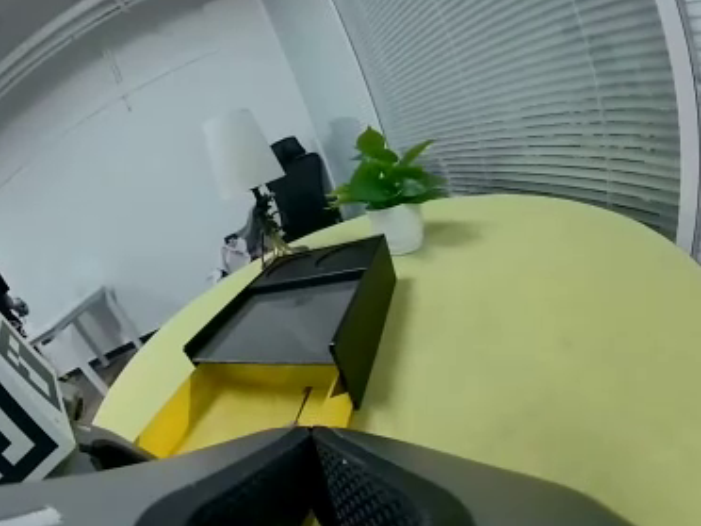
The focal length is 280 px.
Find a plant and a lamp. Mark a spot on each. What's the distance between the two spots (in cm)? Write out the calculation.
Plant: pixel (385, 181), depth ≈ 45.9 cm
Lamp: pixel (244, 161), depth ≈ 56.1 cm
Gap across the image ≈ 27.9 cm
Depth gap = 56.1 - 45.9 = 10.2 cm
Total distance = sqrt(gap across the image^2 + depth gap^2) = sqrt(27.9^2 + 10.2^2) = 29.7 cm
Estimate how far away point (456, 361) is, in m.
0.259
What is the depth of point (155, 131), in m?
2.073
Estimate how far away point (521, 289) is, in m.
0.307
